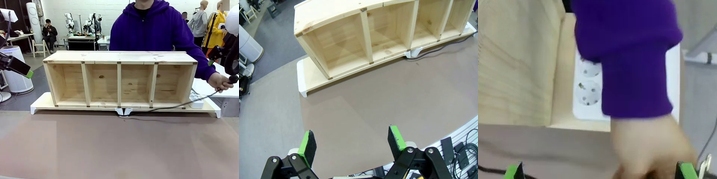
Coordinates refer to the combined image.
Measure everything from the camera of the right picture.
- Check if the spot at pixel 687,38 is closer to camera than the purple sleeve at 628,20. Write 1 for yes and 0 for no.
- 0
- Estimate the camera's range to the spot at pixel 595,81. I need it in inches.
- 15.9 in
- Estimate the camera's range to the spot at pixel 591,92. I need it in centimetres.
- 40.1 cm
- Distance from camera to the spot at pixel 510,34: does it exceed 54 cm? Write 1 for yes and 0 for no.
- 0
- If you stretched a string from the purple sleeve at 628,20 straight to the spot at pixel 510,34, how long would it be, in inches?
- 4.2 in
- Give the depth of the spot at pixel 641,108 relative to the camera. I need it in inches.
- 10.0 in
